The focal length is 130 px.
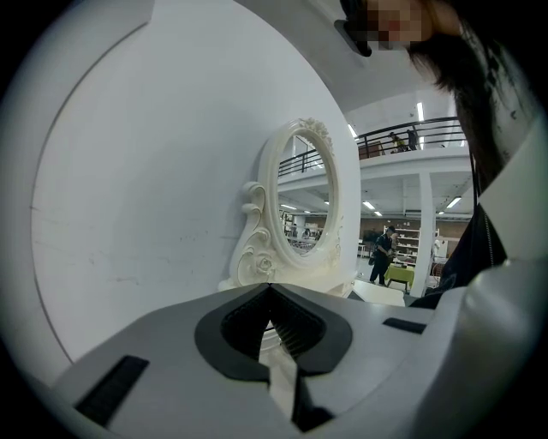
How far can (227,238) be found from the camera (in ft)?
1.217

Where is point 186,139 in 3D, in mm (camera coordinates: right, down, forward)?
(-236, -221, 284)

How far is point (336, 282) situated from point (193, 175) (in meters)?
0.668

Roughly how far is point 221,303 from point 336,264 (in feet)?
2.512

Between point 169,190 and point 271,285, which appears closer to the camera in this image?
point 271,285

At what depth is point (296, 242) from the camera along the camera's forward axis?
1.761 ft

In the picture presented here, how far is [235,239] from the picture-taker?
38.6cm

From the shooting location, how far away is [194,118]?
288 mm

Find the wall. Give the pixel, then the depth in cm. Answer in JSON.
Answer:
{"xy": [155, 172], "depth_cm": 24.8}

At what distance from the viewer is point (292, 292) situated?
0.089m

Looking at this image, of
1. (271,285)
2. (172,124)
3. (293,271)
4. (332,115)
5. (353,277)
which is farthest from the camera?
(332,115)

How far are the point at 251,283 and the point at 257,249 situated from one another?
104mm

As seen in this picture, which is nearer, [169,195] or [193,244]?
[169,195]

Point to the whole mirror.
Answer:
[301,210]

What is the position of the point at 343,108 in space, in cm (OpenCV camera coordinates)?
(232.8, -359.7, 308.5)

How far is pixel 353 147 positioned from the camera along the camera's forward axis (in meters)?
1.021

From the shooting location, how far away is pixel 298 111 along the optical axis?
542 mm

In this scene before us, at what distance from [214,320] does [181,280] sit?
0.342 m

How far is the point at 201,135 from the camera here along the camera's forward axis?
0.307 m
